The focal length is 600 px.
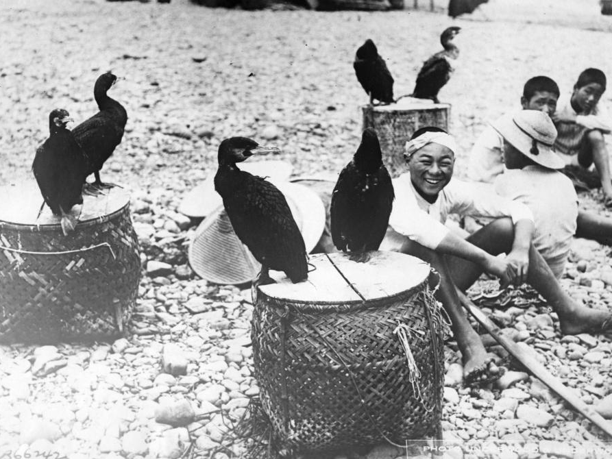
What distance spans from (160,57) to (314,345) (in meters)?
6.59

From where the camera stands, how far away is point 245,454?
2.54 meters

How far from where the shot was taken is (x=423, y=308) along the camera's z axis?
2401 millimetres

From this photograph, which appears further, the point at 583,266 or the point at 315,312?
the point at 583,266

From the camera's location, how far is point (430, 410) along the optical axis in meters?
2.43

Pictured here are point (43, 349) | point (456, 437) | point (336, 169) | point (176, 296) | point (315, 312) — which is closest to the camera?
point (315, 312)

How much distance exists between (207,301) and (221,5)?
7.27 metres

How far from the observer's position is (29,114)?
6421mm

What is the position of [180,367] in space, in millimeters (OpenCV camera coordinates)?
(-641, 706, 3094)

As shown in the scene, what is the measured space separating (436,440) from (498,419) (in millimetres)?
433

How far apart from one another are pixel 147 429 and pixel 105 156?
163 centimetres

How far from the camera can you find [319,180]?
4.71m

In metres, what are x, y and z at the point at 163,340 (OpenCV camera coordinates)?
(-0.82, 0.64, 3.50)

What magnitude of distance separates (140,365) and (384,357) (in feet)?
5.08

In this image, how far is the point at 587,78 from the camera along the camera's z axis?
189 inches

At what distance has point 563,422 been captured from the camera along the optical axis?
8.97 ft

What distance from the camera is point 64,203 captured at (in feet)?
10.2

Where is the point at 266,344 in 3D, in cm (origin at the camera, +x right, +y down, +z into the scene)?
(-15, 45, 237)

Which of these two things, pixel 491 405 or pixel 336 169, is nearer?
pixel 491 405

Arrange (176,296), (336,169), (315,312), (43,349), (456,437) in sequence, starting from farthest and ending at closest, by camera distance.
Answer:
(336,169) > (176,296) > (43,349) > (456,437) > (315,312)

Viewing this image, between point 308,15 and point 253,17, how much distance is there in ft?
3.42

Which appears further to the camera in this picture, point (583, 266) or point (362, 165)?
point (583, 266)

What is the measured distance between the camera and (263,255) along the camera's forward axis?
254cm
